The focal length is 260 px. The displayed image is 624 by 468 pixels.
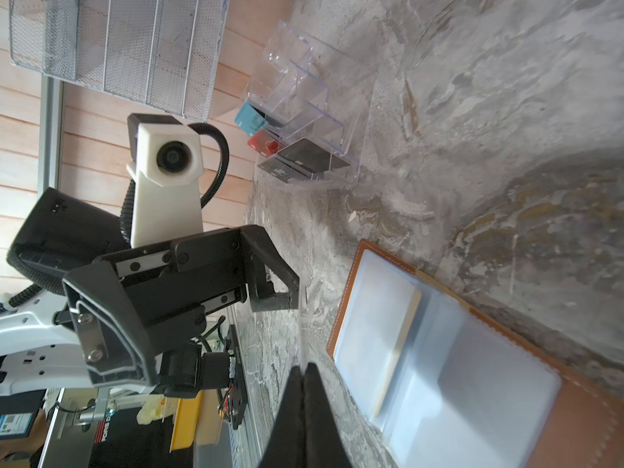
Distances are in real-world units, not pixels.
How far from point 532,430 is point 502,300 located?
48 mm

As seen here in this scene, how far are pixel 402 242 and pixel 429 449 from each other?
111 mm

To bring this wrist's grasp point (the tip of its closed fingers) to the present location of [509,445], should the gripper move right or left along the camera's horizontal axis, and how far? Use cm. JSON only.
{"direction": "right", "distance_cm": 8.4}

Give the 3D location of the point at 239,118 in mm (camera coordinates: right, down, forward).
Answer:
(-100, -148, 352)

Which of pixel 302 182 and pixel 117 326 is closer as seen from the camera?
pixel 117 326

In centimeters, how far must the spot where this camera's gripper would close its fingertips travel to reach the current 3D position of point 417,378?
8.9

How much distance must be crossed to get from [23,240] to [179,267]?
120 mm

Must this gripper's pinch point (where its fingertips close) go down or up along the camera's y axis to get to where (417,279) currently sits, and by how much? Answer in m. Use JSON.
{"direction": "up", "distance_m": 0.023}

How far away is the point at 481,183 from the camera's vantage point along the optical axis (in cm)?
14.6

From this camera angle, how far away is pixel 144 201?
16.4 cm

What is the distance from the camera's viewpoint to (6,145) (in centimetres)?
52.2

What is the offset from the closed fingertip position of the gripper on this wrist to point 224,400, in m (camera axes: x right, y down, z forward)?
(-0.159, 0.241, 0.392)

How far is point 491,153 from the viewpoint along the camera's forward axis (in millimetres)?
144

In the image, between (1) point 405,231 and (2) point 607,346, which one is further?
(1) point 405,231

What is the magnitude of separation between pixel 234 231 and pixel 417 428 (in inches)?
6.54

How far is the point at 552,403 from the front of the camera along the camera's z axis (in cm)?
9.9

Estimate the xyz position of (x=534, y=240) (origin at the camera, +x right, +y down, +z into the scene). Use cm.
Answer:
(9.9, 0.3, 12.1)

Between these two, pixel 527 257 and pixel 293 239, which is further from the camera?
pixel 293 239

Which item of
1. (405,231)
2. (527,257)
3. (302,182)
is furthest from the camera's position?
(302,182)

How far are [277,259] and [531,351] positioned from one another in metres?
0.133

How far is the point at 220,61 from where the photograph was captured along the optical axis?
0.617 m

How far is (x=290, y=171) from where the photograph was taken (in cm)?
33.8

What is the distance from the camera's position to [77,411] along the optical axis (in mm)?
780

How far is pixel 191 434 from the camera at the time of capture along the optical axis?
2.674 feet

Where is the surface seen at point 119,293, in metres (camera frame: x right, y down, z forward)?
(-0.096, 0.028, 0.127)

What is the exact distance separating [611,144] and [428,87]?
0.112 metres

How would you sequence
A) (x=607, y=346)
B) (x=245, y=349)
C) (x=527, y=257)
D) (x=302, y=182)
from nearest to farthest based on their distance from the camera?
1. (x=607, y=346)
2. (x=527, y=257)
3. (x=302, y=182)
4. (x=245, y=349)
